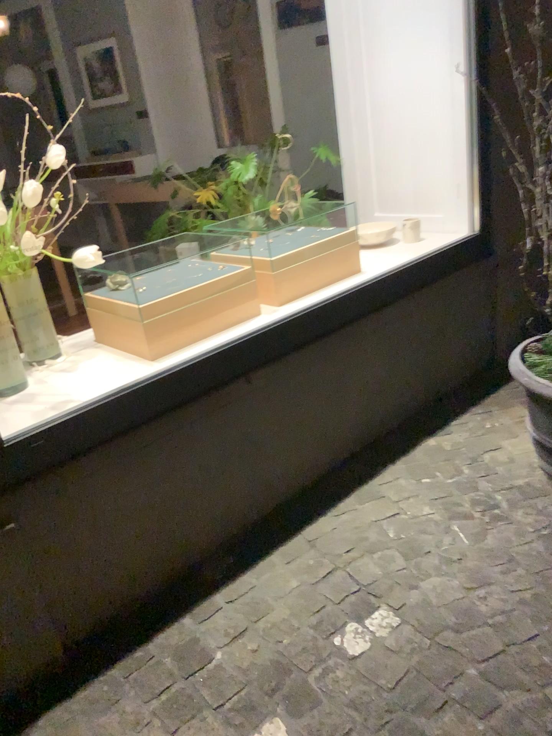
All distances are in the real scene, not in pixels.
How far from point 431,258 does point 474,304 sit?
40 centimetres

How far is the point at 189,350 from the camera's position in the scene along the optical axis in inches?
78.9

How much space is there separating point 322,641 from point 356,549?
364mm

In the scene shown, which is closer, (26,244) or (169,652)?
(169,652)

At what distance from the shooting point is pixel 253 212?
3.14m

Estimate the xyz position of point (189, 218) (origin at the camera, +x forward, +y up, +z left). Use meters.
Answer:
(3.25, 0.75, 0.45)

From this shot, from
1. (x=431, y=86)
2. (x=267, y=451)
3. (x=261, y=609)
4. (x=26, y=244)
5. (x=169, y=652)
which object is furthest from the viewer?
(x=431, y=86)

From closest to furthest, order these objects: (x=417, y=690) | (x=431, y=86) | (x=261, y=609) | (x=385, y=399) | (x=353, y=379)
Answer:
(x=417, y=690)
(x=261, y=609)
(x=353, y=379)
(x=385, y=399)
(x=431, y=86)

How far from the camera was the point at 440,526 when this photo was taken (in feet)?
6.61

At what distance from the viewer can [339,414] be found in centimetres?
234

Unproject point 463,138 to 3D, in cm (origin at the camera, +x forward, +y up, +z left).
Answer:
(266, 96, -82)

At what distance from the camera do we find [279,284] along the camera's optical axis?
2264 mm

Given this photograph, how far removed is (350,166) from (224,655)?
242 cm

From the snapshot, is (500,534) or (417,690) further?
(500,534)

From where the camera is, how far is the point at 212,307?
2.08m

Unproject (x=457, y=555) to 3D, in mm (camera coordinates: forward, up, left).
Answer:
(1893, -602, -563)

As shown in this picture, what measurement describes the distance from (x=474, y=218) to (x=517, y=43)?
82cm

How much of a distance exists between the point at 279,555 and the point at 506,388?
1.44 m

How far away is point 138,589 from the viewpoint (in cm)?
184

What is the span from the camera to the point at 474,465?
2.30 metres

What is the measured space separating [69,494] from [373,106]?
2326mm

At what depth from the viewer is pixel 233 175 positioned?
10.2 feet

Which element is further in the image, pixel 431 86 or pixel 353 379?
pixel 431 86
